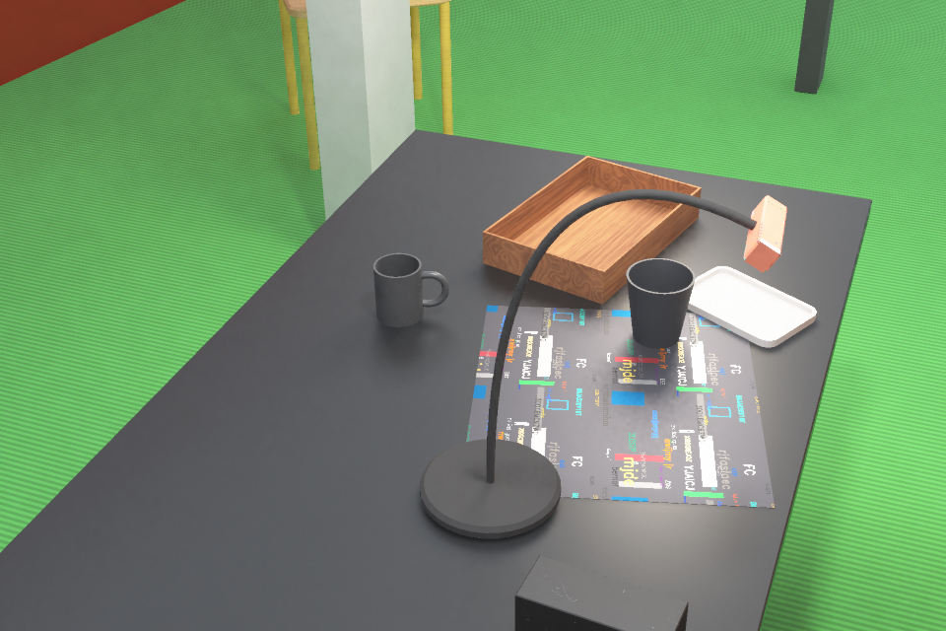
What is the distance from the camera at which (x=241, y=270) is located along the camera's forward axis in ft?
10.005

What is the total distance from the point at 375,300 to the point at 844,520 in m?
1.052

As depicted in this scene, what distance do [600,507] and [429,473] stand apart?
19.7cm

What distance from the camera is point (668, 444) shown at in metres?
1.510

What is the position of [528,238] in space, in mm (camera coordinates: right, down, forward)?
(84, -117, 1920)

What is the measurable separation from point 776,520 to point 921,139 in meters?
2.490

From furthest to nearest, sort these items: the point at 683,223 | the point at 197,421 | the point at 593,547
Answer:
the point at 683,223 → the point at 197,421 → the point at 593,547

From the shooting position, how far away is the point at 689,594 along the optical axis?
1308 millimetres

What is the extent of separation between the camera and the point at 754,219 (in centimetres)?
119.0

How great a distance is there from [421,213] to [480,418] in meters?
0.533

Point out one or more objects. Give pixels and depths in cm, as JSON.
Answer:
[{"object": "mug", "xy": [403, 289], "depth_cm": 169.7}, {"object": "cup", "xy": [658, 310], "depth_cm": 163.1}]

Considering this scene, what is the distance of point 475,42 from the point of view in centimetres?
426.0

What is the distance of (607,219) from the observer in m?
1.965

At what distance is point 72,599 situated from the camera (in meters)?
1.315

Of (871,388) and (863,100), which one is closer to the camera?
(871,388)

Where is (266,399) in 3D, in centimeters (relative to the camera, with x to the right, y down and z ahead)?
(-26.0, 10.6, 159.7)

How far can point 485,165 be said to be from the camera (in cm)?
213.4

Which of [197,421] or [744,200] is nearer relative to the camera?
[197,421]
